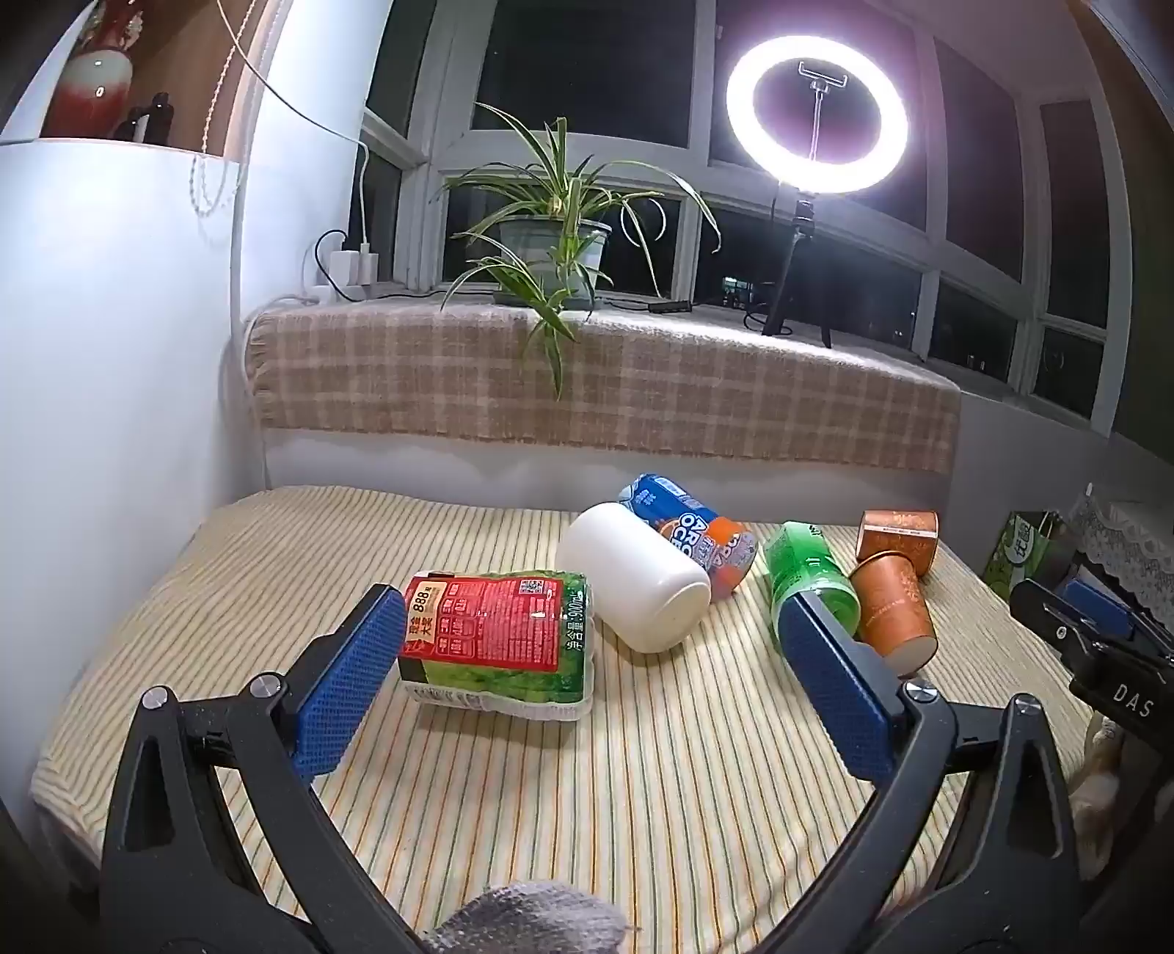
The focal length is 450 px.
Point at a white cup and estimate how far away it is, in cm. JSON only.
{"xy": [650, 591], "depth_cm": 26.4}
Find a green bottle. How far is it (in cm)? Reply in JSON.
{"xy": [800, 564], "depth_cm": 31.2}
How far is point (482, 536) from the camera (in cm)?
40.8
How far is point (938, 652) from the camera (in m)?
0.278
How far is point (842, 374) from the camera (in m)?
0.457
